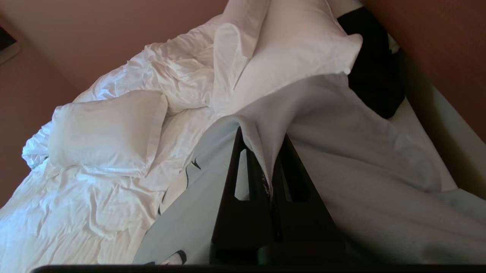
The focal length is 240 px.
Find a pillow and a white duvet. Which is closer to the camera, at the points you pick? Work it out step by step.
Pillow: pixel (105, 132), depth: about 108.7 cm
White duvet: pixel (78, 215), depth: about 97.7 cm
Compare the depths: 97.7 < 108.7
Closer: white duvet
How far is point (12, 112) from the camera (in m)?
2.15
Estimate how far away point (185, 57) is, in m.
1.19
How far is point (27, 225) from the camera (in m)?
1.08
